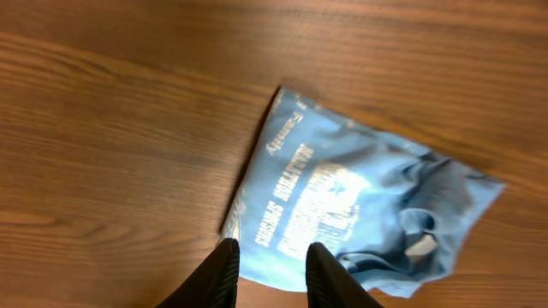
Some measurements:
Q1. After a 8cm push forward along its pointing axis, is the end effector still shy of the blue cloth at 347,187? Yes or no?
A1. yes

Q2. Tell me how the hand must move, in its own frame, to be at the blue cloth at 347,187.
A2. It's 5.9cm right, 5.0cm down and 12.0cm forward in the gripper's frame.

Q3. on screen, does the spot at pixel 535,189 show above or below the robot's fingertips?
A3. The spot at pixel 535,189 appears above the robot's fingertips in the picture.

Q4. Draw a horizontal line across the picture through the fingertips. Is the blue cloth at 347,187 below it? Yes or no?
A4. No.

